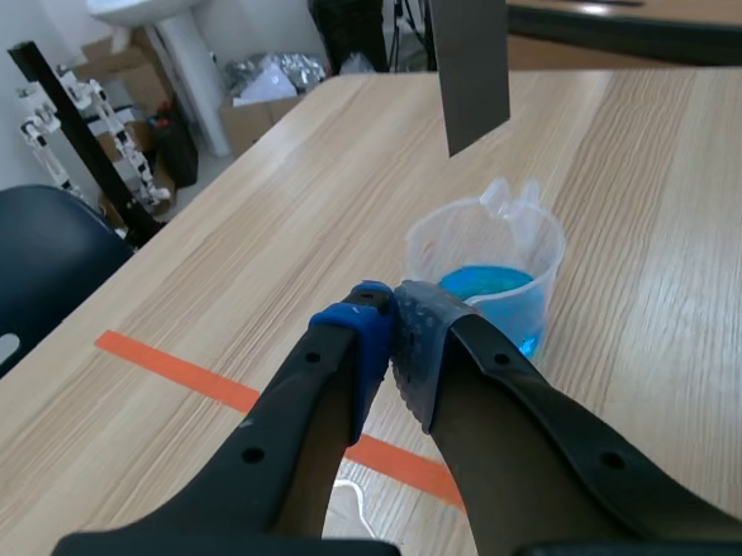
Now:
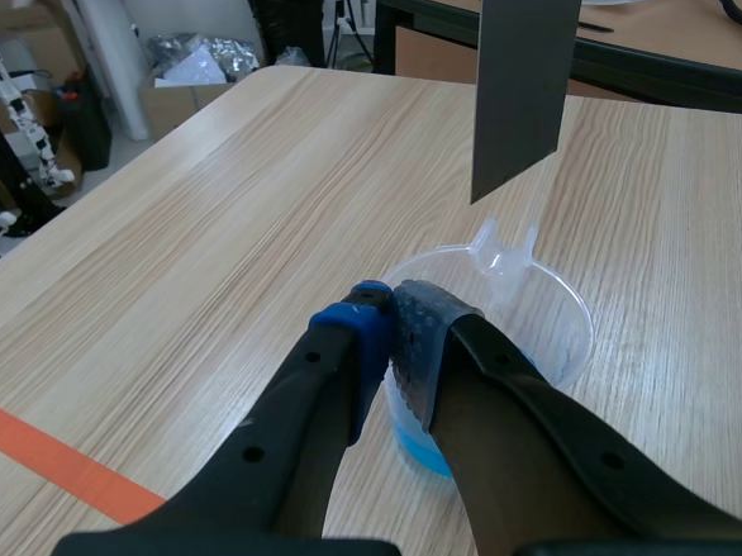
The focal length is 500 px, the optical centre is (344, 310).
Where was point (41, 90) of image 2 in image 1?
[138, 121]
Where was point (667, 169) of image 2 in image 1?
[686, 126]
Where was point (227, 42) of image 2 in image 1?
[295, 57]
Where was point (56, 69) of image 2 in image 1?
[149, 101]
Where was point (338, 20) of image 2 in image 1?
[397, 22]
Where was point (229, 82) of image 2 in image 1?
[299, 94]
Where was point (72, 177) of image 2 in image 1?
[168, 195]
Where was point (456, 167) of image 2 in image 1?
[492, 146]
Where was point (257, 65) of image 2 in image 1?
[324, 75]
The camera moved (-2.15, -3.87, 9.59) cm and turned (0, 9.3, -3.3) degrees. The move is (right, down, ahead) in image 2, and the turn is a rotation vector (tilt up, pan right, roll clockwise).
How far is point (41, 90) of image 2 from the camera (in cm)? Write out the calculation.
Match in image 1: (138, 121)
Lens distortion: small
Corrected for the turn = (138, 121) rotated by (0, -9.3, 3.3) degrees = (48, 90)
Disparity in x = 48 - 41 = 7 px, too small to triangulate
Estimated depth ≈ 188.6 cm
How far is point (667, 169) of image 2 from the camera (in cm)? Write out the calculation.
Match in image 1: (686, 126)
Lens distortion: small
Corrected for the turn = (686, 126) rotated by (0, -9.3, 3.3) degrees = (587, 159)
Disparity in x = 587 - 667 = -80 px
Pixels from centre = 587 - 344 = 243 px
Depth = (focal length · move right - pixels from centre · move ahead) / disparity = (500 · (-2.15) - 243 · 9.59) / (-80) = (-1075 - 2330.37) / (-80) = -3405.37 / (-80) = 42.6 cm
